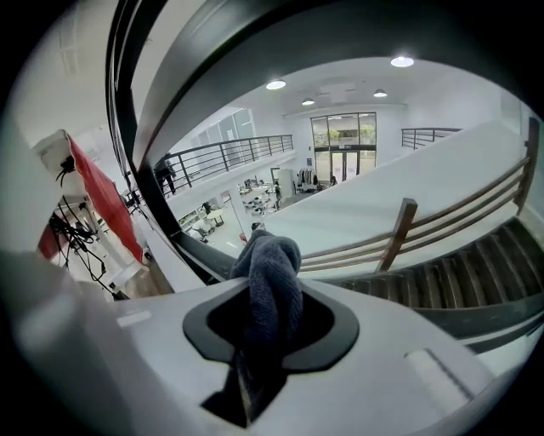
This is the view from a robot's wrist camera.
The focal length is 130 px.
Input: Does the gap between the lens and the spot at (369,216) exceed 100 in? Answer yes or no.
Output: no
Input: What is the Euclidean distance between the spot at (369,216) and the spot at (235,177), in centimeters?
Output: 342.7
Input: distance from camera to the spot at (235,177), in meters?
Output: 3.612
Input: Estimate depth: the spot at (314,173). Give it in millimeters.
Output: 7282
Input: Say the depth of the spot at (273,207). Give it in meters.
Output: 6.283
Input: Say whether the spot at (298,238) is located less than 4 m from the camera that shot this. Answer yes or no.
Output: yes
